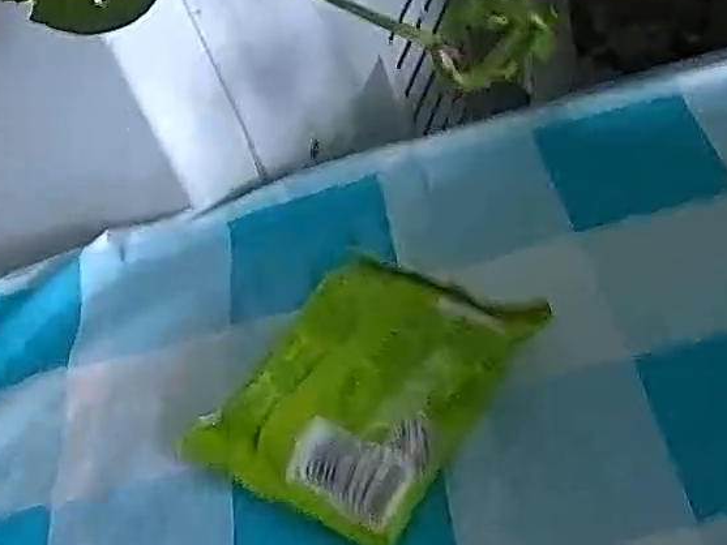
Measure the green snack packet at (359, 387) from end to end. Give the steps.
True size ≈ 7.6 cm
Edges: (279, 504), (435, 279)
Size in the image = √((435 - 279)² + (504 - 279)²) = 274 px
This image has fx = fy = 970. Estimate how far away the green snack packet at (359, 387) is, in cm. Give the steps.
Depth = focal length × true size / size in the image = 970 × 7.6 / 274 = 26.9 cm
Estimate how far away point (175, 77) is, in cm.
32.2
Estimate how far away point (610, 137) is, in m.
0.317
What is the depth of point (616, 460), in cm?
23.0
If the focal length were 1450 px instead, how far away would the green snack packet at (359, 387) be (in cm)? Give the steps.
Depth = focal length × true size / size in the image = 1450 × 7.6 / 274 = 40.2 cm
